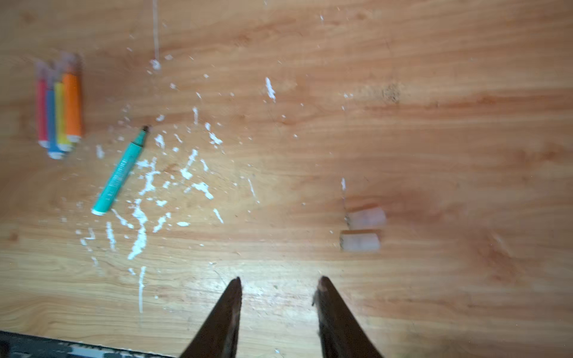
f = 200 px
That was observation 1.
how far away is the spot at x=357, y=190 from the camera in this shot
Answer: 0.215 m.
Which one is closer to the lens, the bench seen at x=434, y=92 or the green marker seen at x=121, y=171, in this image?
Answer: The bench.
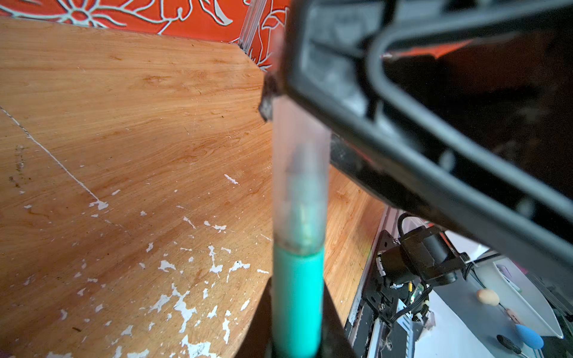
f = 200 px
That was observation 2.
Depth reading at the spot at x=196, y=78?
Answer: 0.483 m.
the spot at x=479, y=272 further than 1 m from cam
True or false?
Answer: False.
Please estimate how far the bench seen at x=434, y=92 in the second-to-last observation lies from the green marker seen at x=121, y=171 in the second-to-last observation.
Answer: 0.383 m.
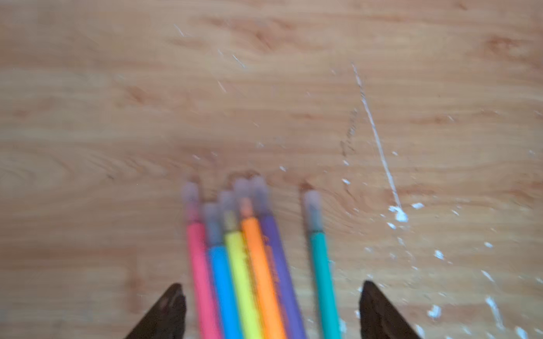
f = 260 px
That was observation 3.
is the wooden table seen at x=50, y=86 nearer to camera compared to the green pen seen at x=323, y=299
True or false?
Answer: False.
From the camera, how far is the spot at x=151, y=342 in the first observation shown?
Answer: 0.233 m.
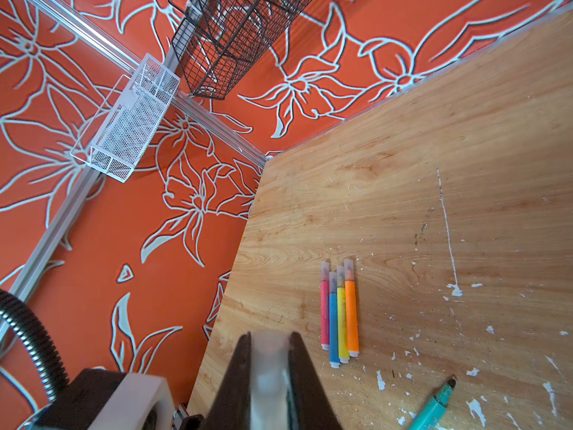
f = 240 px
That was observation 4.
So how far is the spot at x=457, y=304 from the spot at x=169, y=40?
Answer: 0.731 m.
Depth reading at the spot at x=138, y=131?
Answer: 0.501 m.
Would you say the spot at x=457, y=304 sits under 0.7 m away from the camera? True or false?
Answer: True.
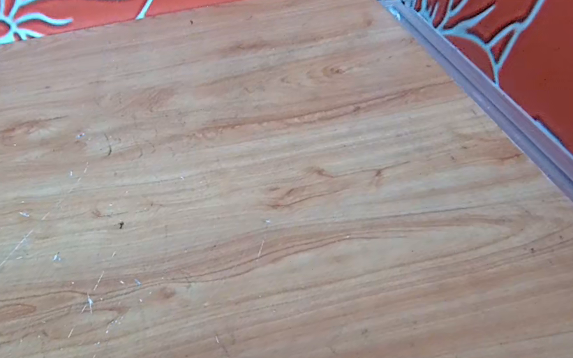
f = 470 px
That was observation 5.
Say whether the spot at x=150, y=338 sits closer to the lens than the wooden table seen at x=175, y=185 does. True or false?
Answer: True.
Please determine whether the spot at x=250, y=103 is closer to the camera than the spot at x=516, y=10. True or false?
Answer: True.
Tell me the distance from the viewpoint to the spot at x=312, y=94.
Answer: 0.414 m.
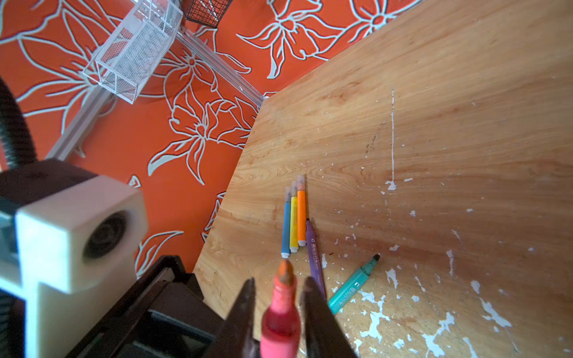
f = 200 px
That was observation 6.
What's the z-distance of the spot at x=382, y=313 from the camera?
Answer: 0.219 m.
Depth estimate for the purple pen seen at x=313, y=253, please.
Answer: 0.308 m.
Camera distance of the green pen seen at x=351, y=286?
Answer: 0.244 m.
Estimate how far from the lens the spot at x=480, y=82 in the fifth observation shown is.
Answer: 0.523 m.
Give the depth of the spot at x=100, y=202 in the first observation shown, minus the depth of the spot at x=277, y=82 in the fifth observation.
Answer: -0.168 m.
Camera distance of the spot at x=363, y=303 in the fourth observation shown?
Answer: 0.378 m.
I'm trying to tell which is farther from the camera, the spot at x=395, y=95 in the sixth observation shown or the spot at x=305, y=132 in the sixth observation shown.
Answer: The spot at x=305, y=132 in the sixth observation shown.
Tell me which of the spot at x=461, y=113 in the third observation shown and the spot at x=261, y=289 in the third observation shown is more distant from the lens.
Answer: The spot at x=461, y=113 in the third observation shown.
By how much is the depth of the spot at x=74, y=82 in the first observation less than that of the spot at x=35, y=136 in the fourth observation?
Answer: 0.193 m.
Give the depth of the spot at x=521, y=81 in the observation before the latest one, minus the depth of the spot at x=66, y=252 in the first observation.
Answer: 0.223 m.
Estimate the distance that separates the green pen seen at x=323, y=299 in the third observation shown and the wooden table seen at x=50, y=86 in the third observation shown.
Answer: 0.342 m.
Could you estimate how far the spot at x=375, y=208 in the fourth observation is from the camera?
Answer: 0.435 m.
